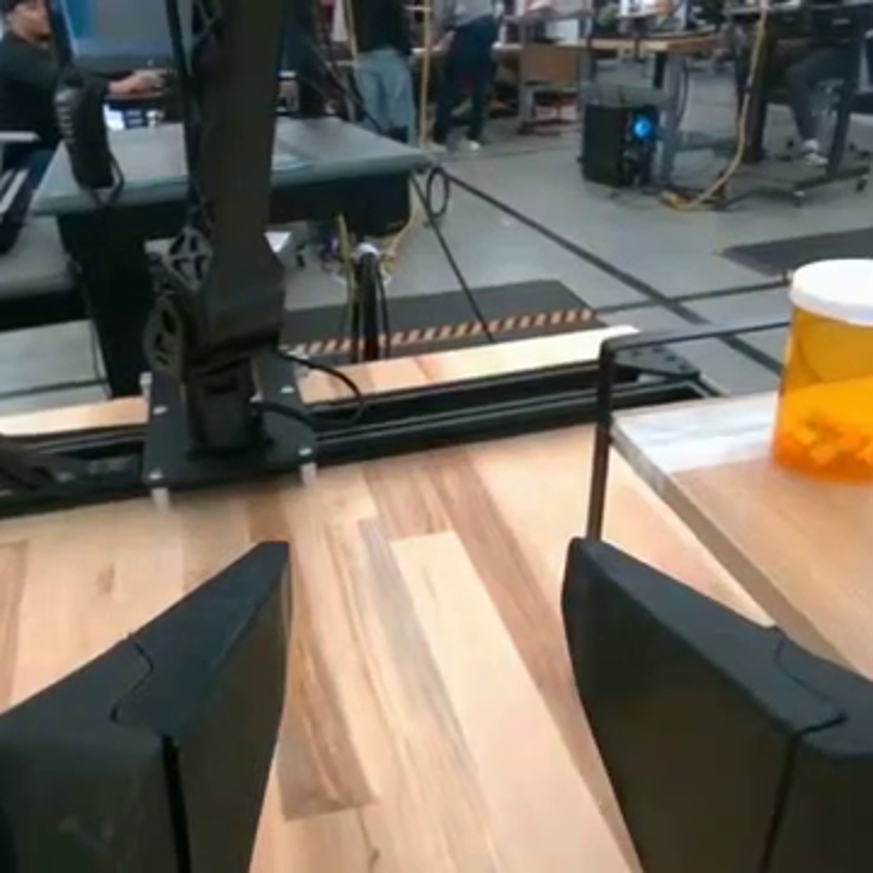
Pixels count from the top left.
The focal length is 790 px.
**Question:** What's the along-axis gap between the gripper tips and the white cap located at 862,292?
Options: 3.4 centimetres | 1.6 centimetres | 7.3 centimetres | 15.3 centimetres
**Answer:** 15.3 centimetres

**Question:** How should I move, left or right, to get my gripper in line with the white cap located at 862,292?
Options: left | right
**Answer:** right

